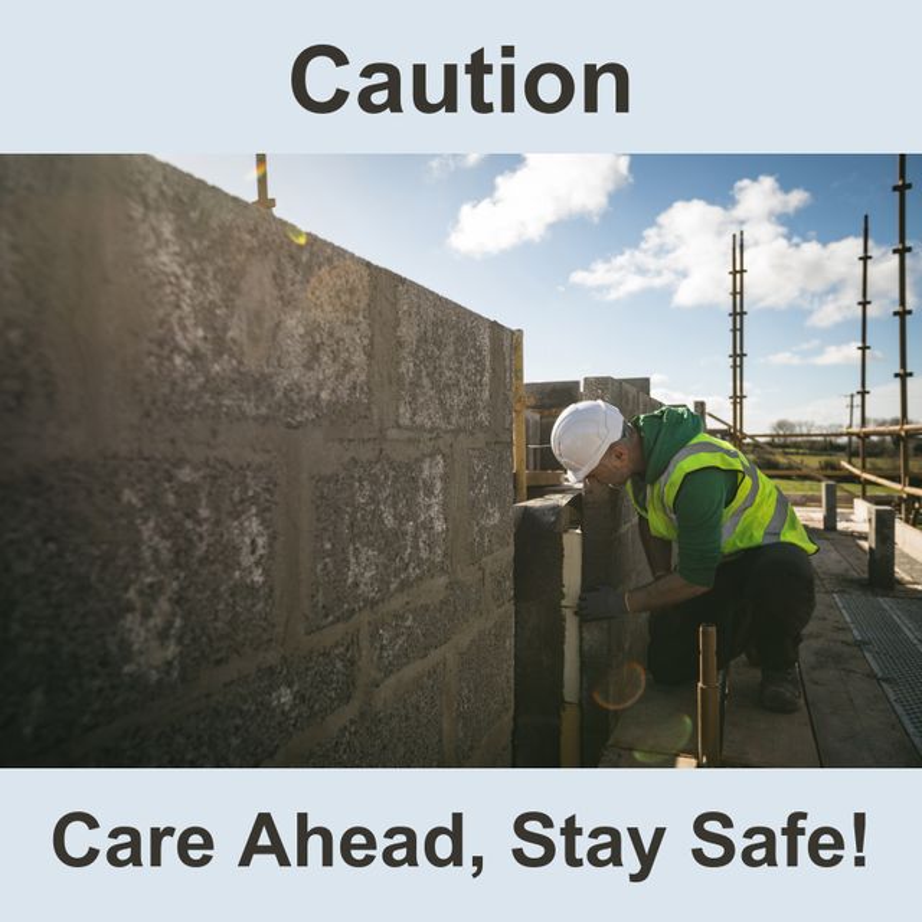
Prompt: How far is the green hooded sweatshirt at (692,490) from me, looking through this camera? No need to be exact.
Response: 219 cm

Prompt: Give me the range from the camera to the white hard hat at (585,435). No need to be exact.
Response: 225 cm

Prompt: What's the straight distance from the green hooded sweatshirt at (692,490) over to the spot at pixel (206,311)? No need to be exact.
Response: 152 cm

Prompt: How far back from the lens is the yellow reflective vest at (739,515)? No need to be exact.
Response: 252 cm

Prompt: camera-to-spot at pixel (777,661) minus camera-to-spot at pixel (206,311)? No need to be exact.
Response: 137 cm

